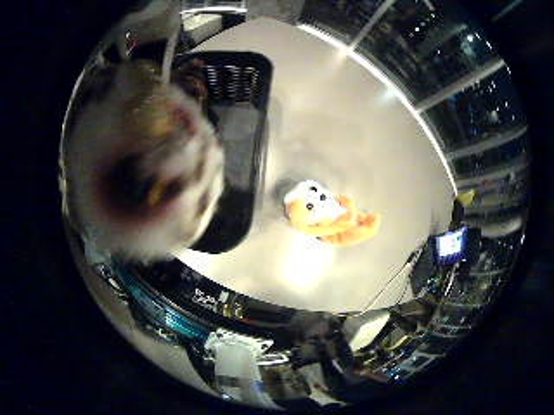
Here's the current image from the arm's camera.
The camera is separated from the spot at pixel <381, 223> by 341 millimetres.
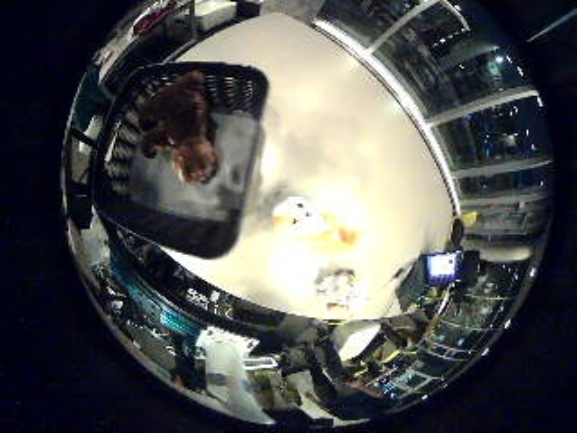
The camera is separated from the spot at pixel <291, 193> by 322 millimetres.
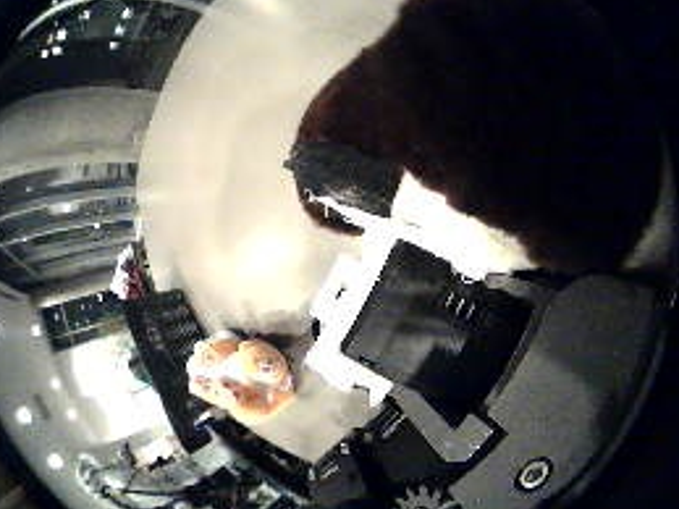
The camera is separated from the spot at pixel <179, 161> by 258 millimetres.
